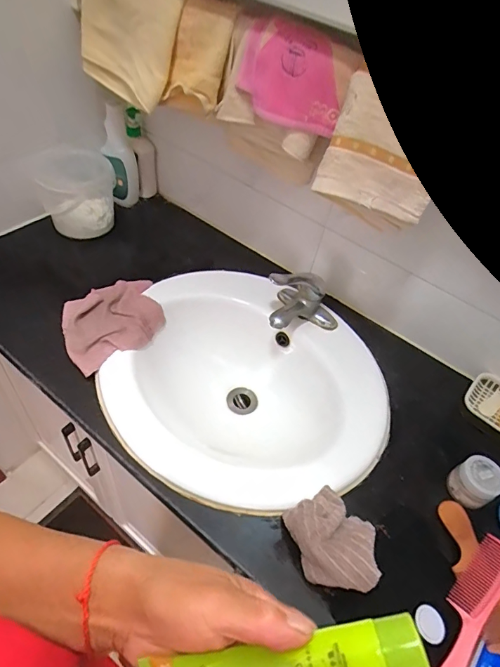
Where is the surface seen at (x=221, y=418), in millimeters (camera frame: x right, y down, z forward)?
(-56, 167, 819)

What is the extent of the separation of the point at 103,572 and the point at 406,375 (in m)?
0.626

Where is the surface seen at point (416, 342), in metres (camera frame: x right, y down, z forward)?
(0.321, 0.017, 0.802)

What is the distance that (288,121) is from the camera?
559mm

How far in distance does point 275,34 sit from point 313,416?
609 millimetres

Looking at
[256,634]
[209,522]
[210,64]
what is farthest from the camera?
[210,64]

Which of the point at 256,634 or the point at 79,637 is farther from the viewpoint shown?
the point at 79,637

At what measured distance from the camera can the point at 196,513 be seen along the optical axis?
55.3 centimetres

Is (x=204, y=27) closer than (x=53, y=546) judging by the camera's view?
No

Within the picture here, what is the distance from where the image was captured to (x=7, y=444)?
1.271 metres

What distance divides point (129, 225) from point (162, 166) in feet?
0.506

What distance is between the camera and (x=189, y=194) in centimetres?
96.1

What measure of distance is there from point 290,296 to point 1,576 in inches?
25.93

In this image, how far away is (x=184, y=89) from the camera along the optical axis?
0.606 metres

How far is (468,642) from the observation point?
477 millimetres

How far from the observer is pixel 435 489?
24.36 inches

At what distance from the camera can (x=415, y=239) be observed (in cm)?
71.6

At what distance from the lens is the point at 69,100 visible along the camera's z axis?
844 mm

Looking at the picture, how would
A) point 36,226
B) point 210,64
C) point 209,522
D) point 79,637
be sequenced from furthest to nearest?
point 36,226 > point 210,64 > point 209,522 > point 79,637

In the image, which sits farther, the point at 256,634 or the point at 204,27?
the point at 204,27

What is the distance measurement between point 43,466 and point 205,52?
1306mm

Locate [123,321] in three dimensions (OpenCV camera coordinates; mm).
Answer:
(-218, -21, 718)

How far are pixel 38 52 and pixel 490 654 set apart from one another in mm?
1095
